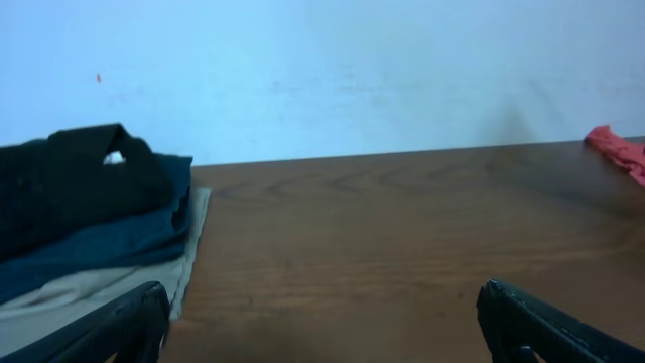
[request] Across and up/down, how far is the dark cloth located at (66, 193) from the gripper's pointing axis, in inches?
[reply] Left by 11.1 inches / down by 3.7 inches.
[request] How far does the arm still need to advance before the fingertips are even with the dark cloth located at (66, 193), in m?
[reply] Approx. 0.240 meters.
